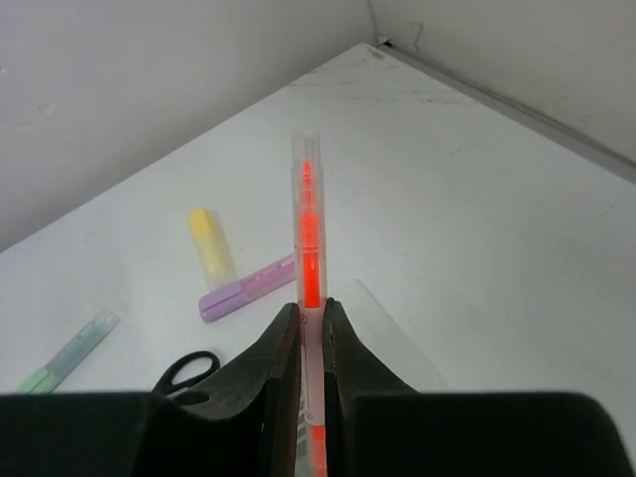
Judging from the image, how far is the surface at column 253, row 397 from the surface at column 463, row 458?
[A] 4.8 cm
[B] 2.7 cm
[A]
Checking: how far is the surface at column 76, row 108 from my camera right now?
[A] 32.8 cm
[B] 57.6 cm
[B]
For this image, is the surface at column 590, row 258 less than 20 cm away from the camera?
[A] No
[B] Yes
[A]
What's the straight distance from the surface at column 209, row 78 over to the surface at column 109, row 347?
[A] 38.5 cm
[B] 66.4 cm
[A]
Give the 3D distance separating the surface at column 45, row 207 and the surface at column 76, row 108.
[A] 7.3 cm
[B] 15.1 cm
[B]
